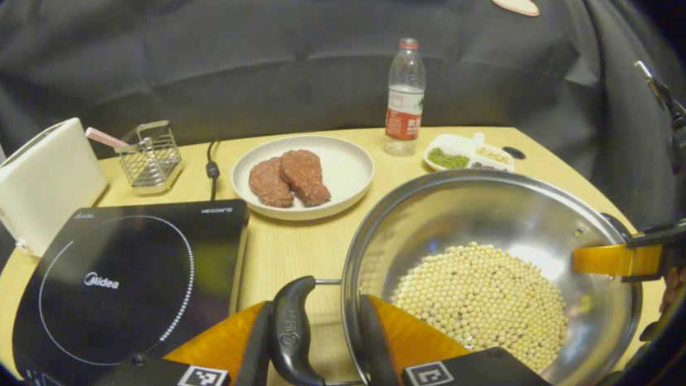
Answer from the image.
[request] Taking the steel pot near column 493, row 216 as the closer one, how much farther is the surface at column 266, row 86 in centimeters? Return JSON.
[reply] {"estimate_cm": 23.1}
[request] what depth is the surface at column 421, row 364 at
In centimeters, please. Return JSON.
[reply] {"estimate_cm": 7.5}
[request] Ranking the surface at column 142, row 146 and the surface at column 118, row 159 by distance from the camera, which comes out farther? Return JSON.
[reply] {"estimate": "surface at column 118, row 159"}
[request] Find the depth of the surface at column 387, row 137. In centimeters, please. Return JSON.
[reply] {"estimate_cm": 46.9}
[request] Can you tell me which is farther away, the surface at column 401, row 54 or the surface at column 421, row 323? Return JSON.
[reply] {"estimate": "surface at column 401, row 54"}
[request] What distance separates the surface at column 421, row 323 from the surface at column 401, row 54 in centimeters? Return JSON.
[reply] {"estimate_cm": 42.1}
